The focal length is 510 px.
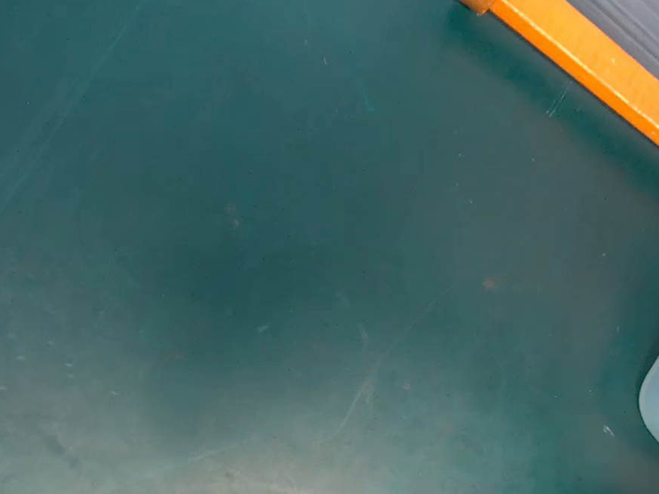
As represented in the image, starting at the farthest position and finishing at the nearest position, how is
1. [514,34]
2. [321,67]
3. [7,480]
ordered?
1. [514,34]
2. [321,67]
3. [7,480]

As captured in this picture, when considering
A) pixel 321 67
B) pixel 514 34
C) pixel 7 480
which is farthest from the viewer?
pixel 514 34

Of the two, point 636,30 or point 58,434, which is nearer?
point 58,434

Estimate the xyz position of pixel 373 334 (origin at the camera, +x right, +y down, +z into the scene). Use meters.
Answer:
(0.019, 0.032, 0.193)

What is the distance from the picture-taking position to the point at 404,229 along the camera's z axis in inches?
7.85

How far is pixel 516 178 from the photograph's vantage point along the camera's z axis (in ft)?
0.700

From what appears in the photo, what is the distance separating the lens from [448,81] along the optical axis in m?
0.209

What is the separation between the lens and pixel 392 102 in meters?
0.203

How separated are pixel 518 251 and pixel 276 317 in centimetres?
10.6

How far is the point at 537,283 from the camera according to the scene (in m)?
0.212

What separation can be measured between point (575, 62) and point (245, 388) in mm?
180

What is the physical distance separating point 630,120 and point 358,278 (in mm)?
142

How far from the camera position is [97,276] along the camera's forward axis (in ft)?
0.576

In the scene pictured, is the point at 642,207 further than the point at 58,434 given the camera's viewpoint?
Yes

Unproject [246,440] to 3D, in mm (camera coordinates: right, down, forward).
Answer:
(-27, 63, 181)

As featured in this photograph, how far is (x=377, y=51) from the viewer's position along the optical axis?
0.668ft

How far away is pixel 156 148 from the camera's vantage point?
0.599 feet

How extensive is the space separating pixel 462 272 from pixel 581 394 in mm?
78

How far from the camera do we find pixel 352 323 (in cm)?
19.2

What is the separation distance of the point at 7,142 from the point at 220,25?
0.253ft

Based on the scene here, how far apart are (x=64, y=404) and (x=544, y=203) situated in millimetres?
195

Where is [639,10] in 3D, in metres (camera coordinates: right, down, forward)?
(0.150, -0.107, 0.226)

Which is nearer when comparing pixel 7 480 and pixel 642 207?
pixel 7 480
